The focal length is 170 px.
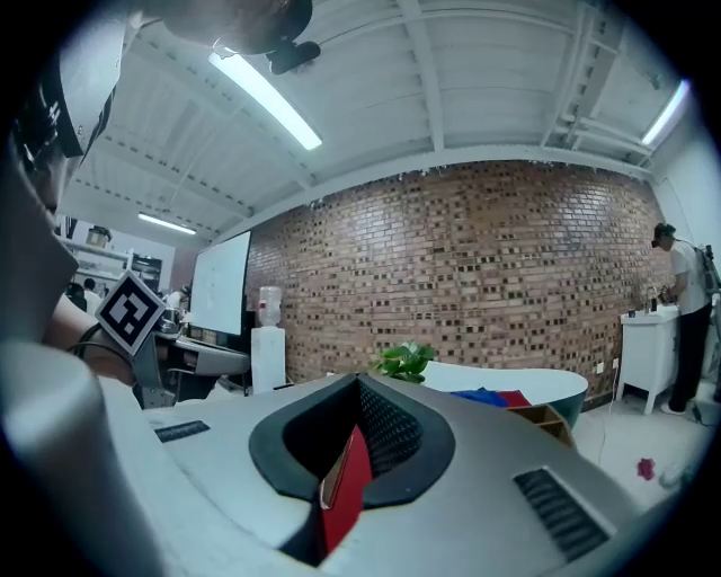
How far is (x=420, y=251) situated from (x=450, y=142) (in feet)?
5.23

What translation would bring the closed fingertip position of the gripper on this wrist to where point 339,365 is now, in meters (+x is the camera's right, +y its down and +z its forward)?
(-0.182, 0.761, 1.552)

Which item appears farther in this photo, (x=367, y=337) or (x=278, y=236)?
(x=278, y=236)

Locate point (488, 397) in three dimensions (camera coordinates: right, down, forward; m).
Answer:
(0.355, 0.300, 0.346)

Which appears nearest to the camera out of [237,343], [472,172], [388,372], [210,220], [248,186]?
[388,372]

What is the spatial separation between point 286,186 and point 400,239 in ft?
7.06

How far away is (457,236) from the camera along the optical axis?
4.501 feet

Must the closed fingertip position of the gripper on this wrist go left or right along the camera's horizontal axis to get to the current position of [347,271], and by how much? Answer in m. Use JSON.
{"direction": "left", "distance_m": 0.102}

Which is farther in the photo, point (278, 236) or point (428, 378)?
point (278, 236)

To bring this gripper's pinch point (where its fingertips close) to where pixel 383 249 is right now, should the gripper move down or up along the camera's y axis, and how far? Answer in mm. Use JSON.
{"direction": "up", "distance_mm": 424}

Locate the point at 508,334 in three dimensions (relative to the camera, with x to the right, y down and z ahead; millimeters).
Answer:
(1236, 387, 1098)

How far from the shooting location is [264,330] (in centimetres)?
167.1

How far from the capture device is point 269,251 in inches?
93.38

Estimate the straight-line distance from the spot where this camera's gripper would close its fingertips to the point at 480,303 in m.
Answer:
1.52

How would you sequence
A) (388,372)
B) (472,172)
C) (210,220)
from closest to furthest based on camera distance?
1. (388,372)
2. (472,172)
3. (210,220)

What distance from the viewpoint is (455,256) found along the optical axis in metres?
1.36

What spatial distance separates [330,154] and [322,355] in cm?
250.4

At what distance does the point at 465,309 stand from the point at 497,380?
2.077 ft

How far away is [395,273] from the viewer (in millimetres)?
1561

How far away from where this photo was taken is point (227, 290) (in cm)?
135.9

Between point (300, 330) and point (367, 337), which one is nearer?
point (367, 337)

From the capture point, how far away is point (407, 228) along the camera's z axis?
1580mm

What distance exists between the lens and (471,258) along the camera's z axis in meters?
1.30

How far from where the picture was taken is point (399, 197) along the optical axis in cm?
166.2

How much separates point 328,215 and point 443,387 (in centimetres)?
215.8

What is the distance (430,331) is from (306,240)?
5.782 feet

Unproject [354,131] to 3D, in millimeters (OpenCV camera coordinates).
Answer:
(-41, -1810, 1564)
